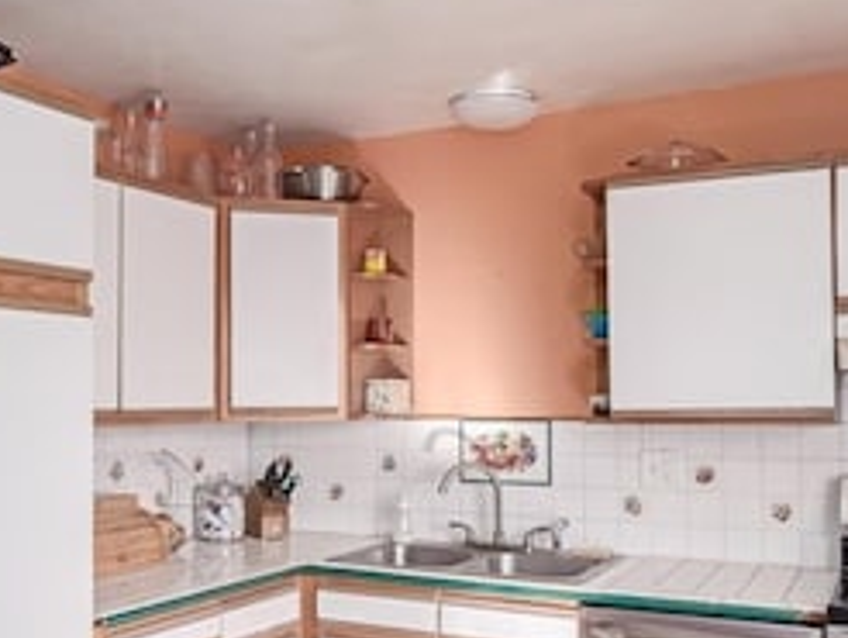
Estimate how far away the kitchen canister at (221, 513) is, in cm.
383.2
